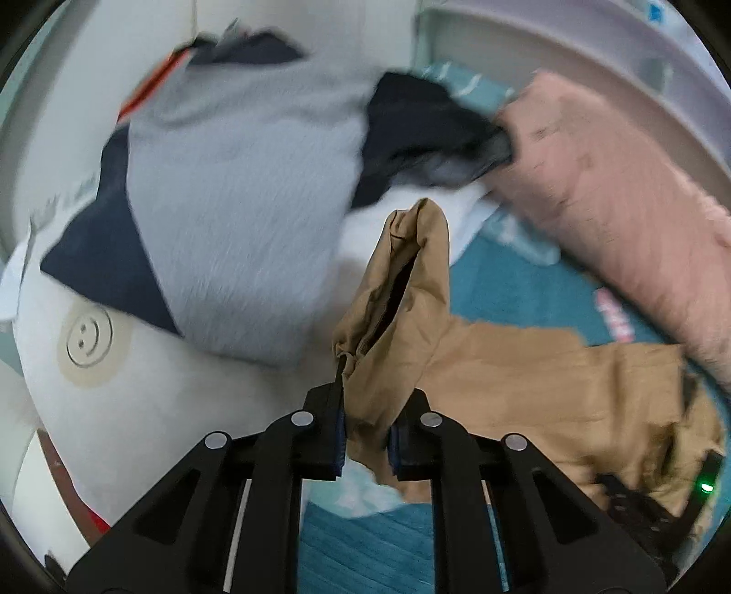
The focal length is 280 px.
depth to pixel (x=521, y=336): 23 cm
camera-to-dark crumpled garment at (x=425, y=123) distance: 30 cm
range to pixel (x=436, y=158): 30 cm
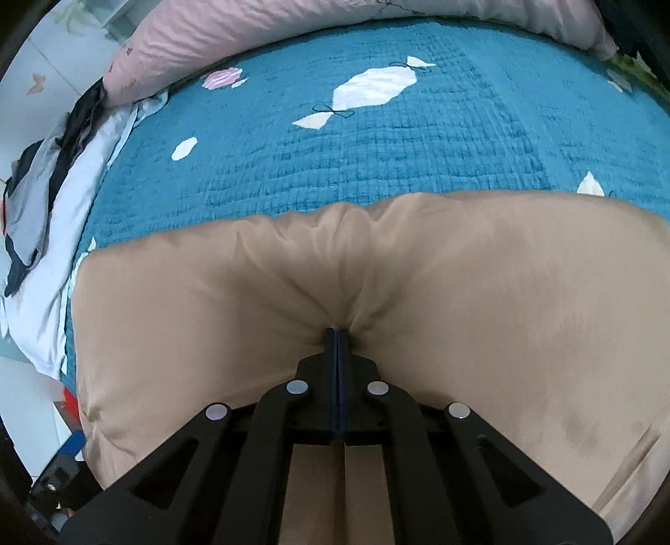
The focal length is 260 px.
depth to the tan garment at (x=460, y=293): 10 cm
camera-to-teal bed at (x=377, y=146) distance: 17 cm
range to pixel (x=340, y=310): 12 cm
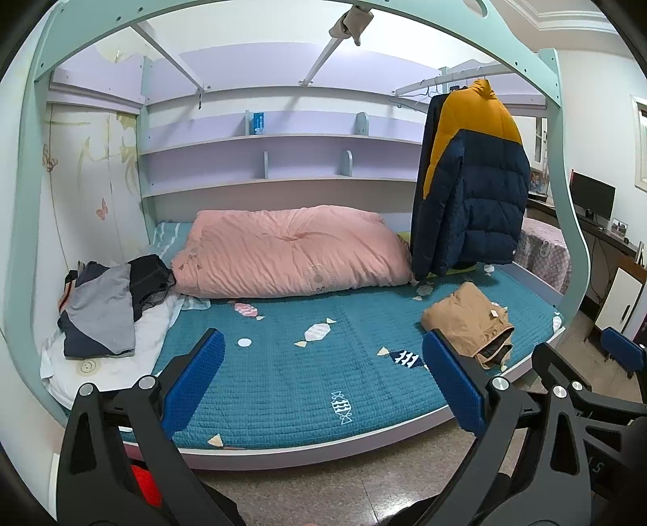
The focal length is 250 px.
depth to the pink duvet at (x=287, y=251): 94 cm
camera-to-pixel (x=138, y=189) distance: 107 cm
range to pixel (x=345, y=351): 72 cm
